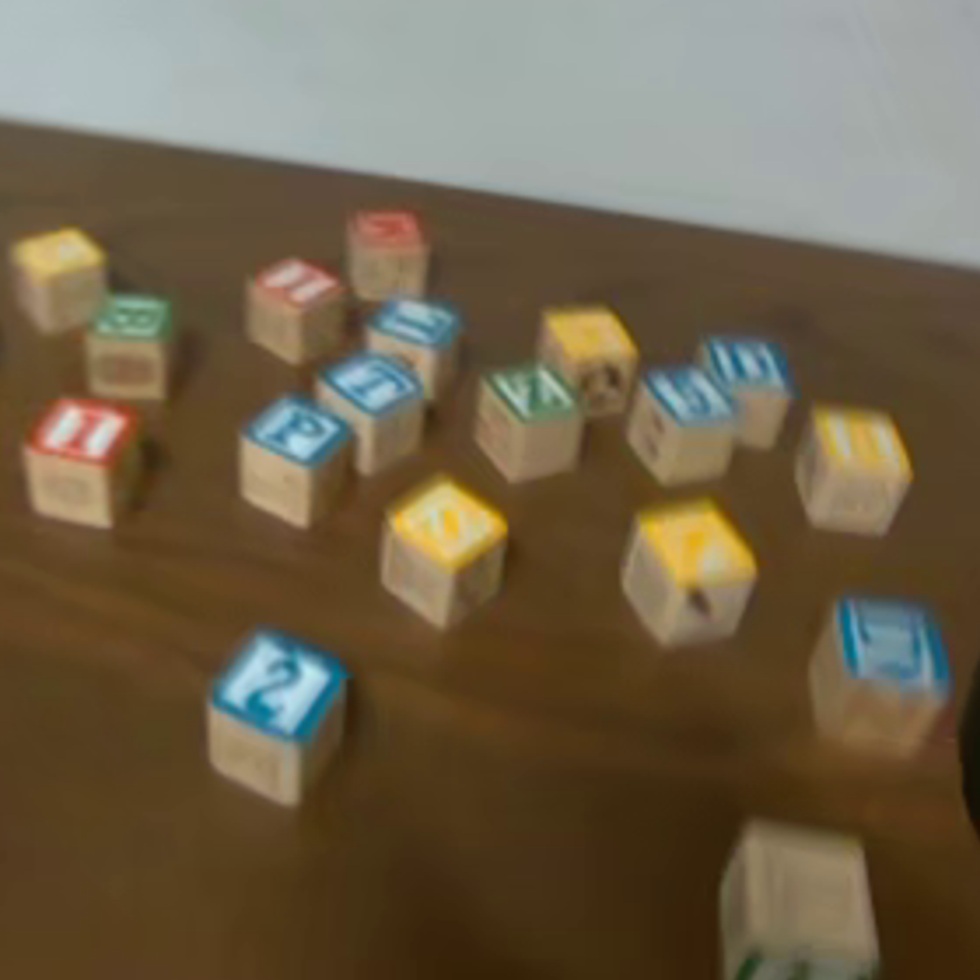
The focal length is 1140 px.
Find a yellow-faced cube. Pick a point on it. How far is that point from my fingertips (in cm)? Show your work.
Where the fingertips would meet: pixel (381, 769), depth ≈ 9.5 cm
Yellow-faced cube: pixel (852, 456), depth ≈ 41.7 cm
Ahead = object depth − fingertip depth = 41.7 − 9.5 = 32.2 cm
Right of the fingertips ≈ 17.2 cm
Down from the fingertips ≈ 0.4 cm
Distance = √(ahead² + right² + down²) = √(32.2² + 17.2² + 0.4²) = 36.5 cm
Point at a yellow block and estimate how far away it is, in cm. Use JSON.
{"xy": [694, 544], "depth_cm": 37.3}
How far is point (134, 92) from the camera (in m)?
0.632
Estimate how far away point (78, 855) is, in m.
0.307
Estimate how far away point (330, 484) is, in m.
0.410
